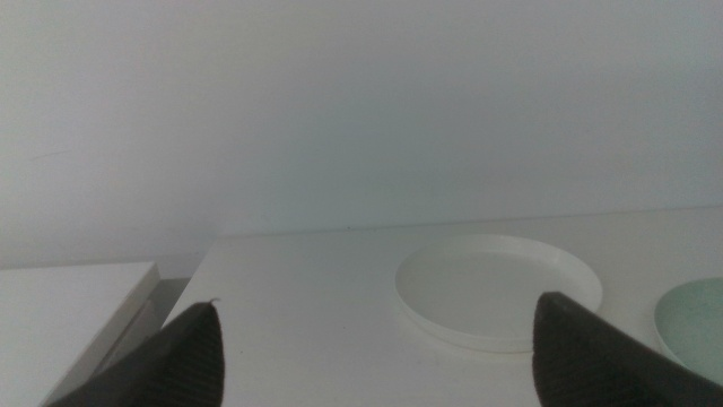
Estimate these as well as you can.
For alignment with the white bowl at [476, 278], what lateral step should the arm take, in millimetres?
110mm right.
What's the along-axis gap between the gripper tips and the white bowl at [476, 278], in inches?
Around 13.6in.
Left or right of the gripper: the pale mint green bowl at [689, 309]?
Right.
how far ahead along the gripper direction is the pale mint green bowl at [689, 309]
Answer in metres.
Around 0.265m.
